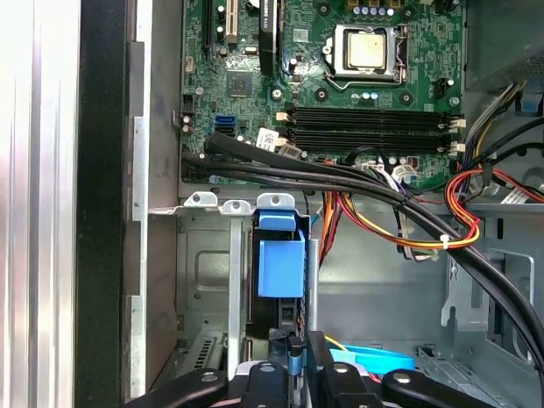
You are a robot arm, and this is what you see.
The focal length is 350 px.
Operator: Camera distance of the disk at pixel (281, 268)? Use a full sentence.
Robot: The camera sees the disk at pixel (281, 268) at a depth of 158mm.
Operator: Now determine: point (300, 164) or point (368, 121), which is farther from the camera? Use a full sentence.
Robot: Between point (300, 164) and point (368, 121), the more distant from the lens is point (368, 121).
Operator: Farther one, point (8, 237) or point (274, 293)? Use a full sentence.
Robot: Of point (8, 237) and point (274, 293), the camera is farther from point (8, 237).
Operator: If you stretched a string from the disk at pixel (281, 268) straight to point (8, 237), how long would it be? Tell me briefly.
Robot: Straight-line distance, the disk at pixel (281, 268) to point (8, 237): 282mm.
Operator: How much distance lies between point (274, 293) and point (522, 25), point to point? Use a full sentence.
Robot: Point (274, 293) and point (522, 25) sit about 260mm from each other.
